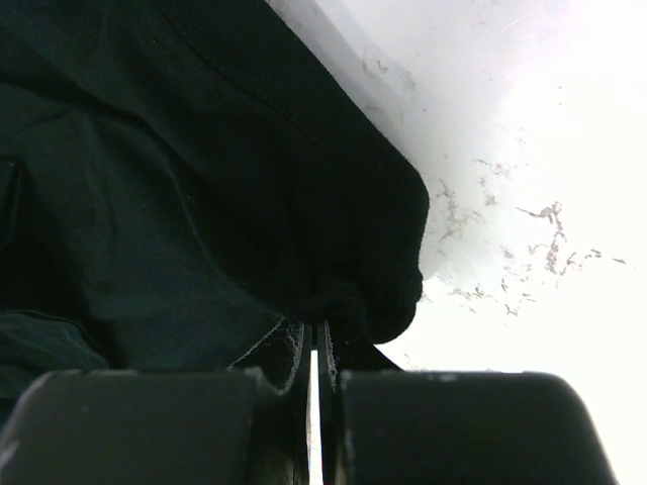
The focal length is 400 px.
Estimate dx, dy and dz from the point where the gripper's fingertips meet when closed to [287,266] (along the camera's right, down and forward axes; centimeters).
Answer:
(-1.0, -1.3, -1.3)

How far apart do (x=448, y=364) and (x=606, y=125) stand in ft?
0.316

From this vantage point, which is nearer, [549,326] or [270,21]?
[270,21]

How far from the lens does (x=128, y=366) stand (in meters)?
0.199

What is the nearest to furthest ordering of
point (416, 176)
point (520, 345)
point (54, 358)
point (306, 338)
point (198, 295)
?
point (306, 338), point (416, 176), point (520, 345), point (198, 295), point (54, 358)

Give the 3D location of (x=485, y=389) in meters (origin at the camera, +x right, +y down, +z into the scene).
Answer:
(0.014, 0.012, 0.033)

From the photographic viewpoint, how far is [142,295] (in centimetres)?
17.0

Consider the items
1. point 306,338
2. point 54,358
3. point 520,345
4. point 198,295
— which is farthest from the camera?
point 54,358

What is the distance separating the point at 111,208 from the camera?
0.514ft

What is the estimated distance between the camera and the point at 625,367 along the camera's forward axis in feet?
0.428

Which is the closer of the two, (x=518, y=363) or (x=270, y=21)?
(x=270, y=21)

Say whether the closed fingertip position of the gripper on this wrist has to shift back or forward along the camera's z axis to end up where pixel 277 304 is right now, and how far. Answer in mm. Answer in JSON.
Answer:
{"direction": "back", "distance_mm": 19}

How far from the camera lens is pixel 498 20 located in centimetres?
9.4

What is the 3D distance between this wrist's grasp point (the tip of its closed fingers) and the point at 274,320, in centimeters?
2.3

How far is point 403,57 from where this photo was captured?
4.10 inches

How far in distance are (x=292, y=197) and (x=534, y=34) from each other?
3.11 inches

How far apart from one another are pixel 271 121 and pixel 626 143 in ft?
0.315

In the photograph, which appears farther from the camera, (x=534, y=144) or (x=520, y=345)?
(x=520, y=345)

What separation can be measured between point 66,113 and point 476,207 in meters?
0.146

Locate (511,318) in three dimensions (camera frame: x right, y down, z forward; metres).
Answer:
(0.065, 0.026, 0.134)

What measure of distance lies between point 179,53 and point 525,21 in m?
0.094

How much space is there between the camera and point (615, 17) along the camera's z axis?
0.088 m

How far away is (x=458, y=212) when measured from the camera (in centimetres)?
12.1

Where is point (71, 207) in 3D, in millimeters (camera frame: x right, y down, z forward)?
(-106, -15, 166)

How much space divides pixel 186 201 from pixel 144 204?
0.024m

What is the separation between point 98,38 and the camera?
0.399 feet

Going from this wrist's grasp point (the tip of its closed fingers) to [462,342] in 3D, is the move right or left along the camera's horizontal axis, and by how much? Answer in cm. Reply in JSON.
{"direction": "right", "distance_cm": 5.4}
